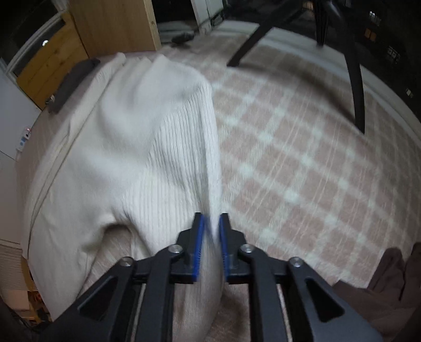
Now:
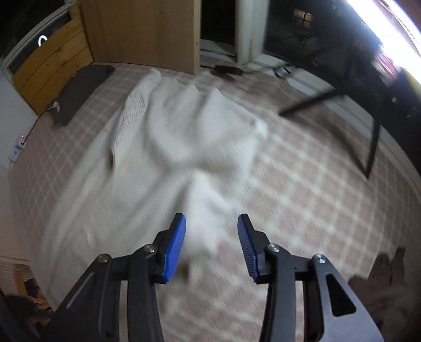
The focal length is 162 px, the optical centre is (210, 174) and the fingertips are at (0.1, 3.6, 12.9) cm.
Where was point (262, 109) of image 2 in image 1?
[208, 63]
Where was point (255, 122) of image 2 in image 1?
[189, 74]
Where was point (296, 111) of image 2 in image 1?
[242, 57]
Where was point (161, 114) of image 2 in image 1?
[116, 87]
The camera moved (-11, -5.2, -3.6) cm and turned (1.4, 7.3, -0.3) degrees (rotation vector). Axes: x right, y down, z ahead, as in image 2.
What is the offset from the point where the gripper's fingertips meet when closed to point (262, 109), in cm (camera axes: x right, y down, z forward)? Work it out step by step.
In image 1: (208, 63)
Lens distortion: too large to triangulate
Depth by eye ≈ 22.1 cm
Right of the camera ≈ 7.9 cm
Down from the camera ≈ -9.9 cm
Offset = (right, down, depth) − fingertips = (7.9, -9.9, 22.1) − (0.1, 3.6, 12.9) = (7.8, -13.5, 9.2) cm
Between the fingers? no
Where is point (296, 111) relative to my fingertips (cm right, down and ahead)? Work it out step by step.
In image 1: (242, 57)
Lens distortion: too large to triangulate
Depth by eye ≈ 20.9 cm
Right of the camera ≈ 13.2 cm
Down from the camera ≈ -9.8 cm
Offset = (right, down, depth) − fingertips = (13.2, -9.8, 20.9) − (0.1, 3.6, 12.9) = (13.1, -13.4, 8.0) cm
Between the fingers? no
